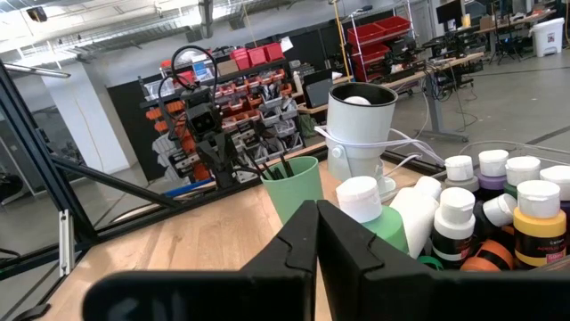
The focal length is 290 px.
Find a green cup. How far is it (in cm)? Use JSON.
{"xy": [297, 188], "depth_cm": 38.9}
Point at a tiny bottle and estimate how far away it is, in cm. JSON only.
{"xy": [539, 214], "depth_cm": 23.4}
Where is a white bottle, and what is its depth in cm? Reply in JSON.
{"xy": [454, 222], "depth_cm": 26.7}
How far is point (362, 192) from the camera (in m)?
0.181
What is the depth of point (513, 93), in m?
3.655
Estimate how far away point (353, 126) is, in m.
0.446
